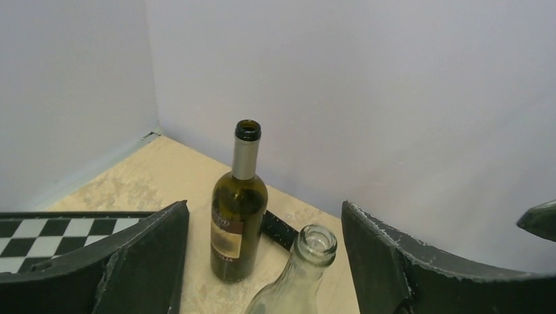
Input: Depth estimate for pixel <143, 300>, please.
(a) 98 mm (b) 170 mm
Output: (a) 98 mm
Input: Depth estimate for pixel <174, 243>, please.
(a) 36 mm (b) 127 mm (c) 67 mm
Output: (b) 127 mm
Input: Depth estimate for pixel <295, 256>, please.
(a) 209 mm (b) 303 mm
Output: (a) 209 mm
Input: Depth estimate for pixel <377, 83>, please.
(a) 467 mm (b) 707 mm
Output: (a) 467 mm
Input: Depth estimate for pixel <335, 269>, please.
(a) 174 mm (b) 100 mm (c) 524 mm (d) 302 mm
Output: (c) 524 mm
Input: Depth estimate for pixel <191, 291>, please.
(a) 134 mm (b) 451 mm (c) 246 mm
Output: (b) 451 mm
